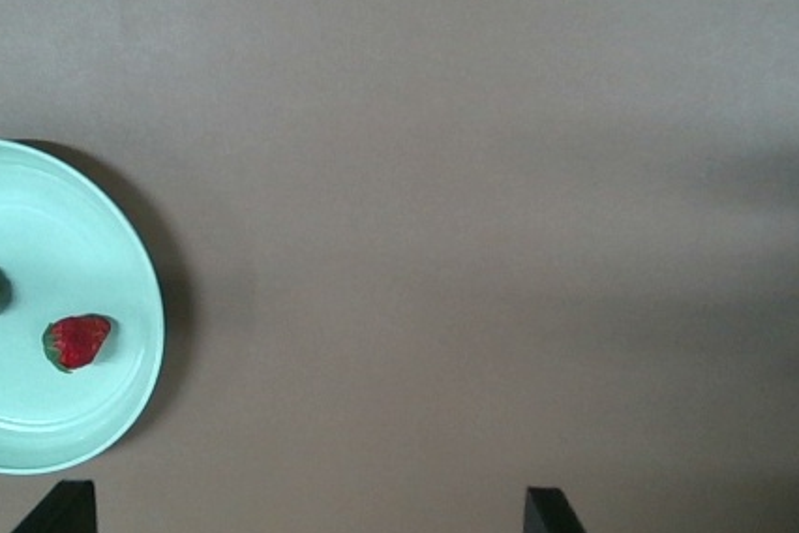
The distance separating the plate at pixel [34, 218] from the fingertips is 32 cm.
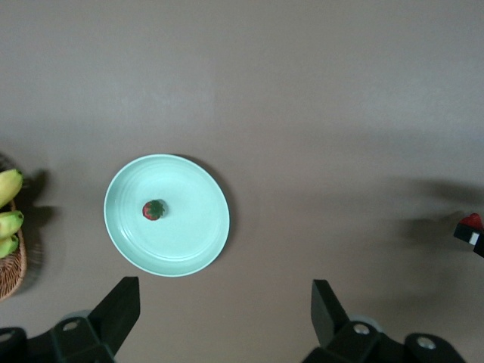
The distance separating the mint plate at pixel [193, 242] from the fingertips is 32 cm.
